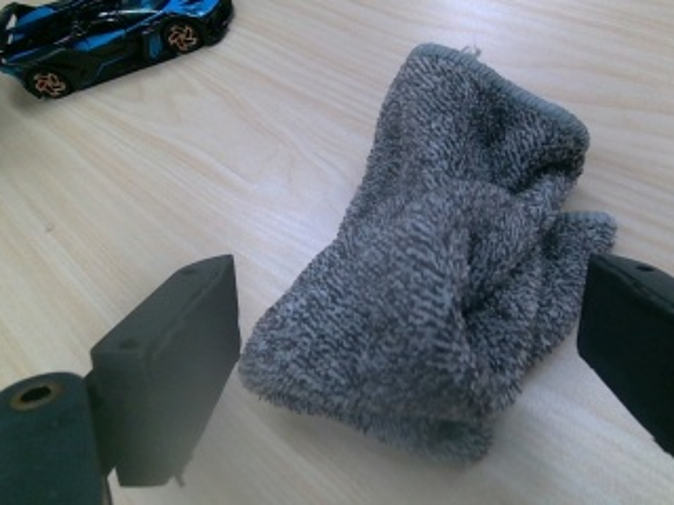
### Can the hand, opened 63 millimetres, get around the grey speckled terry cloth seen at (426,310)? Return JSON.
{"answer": false}

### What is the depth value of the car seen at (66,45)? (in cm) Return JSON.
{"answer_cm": 28}

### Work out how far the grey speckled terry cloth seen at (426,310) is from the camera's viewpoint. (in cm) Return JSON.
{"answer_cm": 10}

